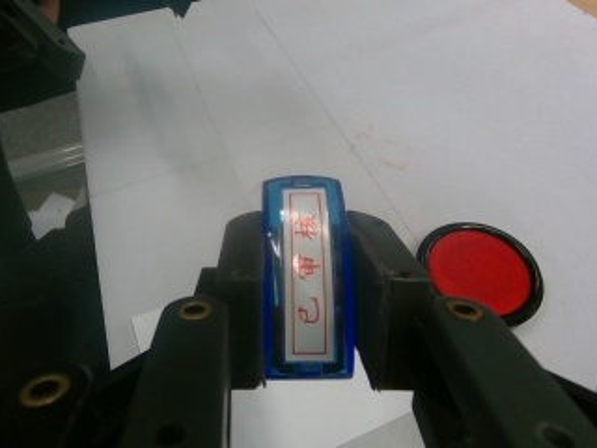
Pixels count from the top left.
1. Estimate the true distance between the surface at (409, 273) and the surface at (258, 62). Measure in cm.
Around 35.2 cm, point to point.
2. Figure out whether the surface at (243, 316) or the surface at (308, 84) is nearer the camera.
The surface at (243, 316) sits closer.
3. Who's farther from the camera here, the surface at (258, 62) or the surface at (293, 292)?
The surface at (258, 62) sits farther back.
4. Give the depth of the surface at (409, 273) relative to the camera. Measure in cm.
Looks like 7.6 cm.
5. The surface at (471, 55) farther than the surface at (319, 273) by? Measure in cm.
The surface at (471, 55) sits 29.9 cm further back.
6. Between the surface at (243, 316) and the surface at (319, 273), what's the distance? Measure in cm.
I get 2.0 cm.
